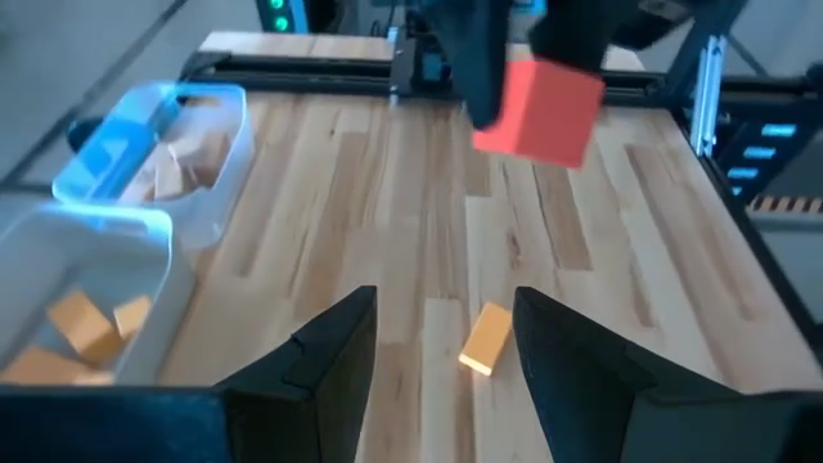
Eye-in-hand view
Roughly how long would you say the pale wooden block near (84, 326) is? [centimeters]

6.9 cm

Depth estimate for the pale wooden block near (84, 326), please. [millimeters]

350 mm

